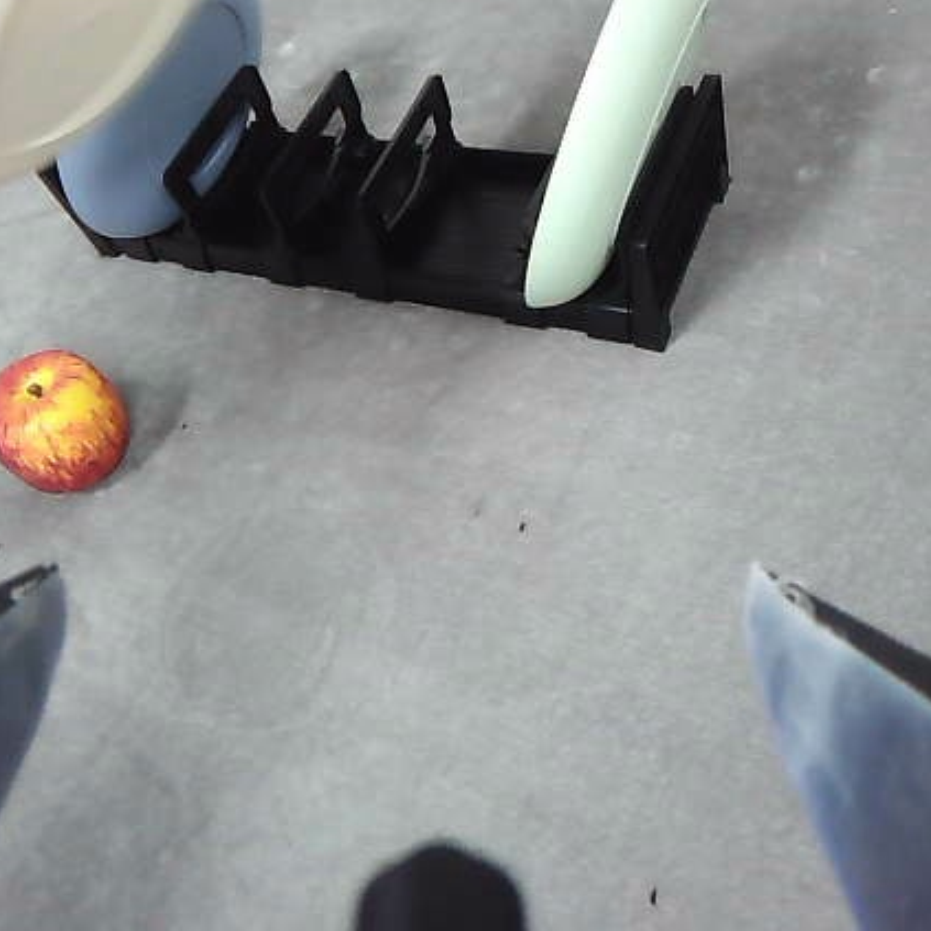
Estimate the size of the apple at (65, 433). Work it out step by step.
Real span ≈ 7.7 cm
Edges: (7, 368), (102, 475)
Span in pixels = √((102 − 7)² + (475 − 368)²) = 143 px
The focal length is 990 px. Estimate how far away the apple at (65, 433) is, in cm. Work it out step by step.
Depth = focal length × real span / span in pixels = 990 × 7.7 / 143 = 53.3 cm
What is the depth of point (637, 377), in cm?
49.7
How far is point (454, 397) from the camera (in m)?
0.522
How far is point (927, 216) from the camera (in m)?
0.501
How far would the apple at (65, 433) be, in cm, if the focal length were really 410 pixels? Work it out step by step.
Depth = focal length × real span / span in pixels = 410 × 7.7 / 143 = 22.1 cm
